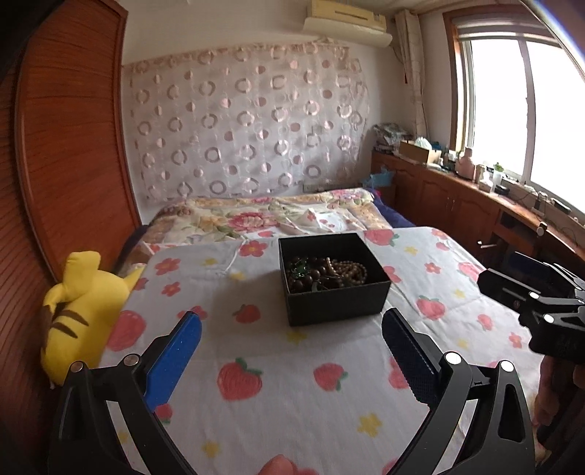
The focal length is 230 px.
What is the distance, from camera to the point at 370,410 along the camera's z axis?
17.0 centimetres

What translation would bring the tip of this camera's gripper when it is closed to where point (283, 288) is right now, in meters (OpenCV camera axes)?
(-0.011, 0.020, 0.171)

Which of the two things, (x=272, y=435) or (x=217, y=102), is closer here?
(x=272, y=435)

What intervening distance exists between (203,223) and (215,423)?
1.071 m

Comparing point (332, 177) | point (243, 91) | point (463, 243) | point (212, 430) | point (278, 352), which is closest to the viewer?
point (212, 430)

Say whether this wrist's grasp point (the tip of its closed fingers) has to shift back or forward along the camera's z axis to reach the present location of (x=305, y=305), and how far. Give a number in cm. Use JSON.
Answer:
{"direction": "forward", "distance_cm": 11.9}

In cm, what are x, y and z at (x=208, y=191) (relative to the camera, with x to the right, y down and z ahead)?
(-80.5, -54.7, 200.9)

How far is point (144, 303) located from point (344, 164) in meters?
2.185

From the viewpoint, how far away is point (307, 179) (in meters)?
2.166

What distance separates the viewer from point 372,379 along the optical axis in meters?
0.201

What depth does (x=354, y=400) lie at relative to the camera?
18.2cm

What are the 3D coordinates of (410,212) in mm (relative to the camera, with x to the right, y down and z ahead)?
(1017, -307, 1724)

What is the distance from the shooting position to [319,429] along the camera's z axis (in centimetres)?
15.8

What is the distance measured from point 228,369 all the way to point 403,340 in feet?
0.658

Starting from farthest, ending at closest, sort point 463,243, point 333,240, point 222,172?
point 222,172 → point 463,243 → point 333,240

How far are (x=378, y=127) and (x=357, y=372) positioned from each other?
2371 mm

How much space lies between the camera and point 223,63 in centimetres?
140.9

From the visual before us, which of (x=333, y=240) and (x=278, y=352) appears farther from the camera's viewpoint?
(x=333, y=240)

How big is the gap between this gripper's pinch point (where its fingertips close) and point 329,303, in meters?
0.133

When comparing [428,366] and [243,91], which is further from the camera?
[243,91]

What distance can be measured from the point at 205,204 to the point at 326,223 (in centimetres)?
74.9

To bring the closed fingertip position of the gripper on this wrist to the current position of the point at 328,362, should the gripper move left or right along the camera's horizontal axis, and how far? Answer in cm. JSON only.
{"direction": "right", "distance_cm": 4.1}

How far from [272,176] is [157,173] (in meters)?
1.135

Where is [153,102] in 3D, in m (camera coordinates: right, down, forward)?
(-1.258, -1.325, 1.419)

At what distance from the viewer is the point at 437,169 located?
1.415 m

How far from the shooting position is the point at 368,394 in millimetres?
186

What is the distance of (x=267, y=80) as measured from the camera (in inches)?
62.42
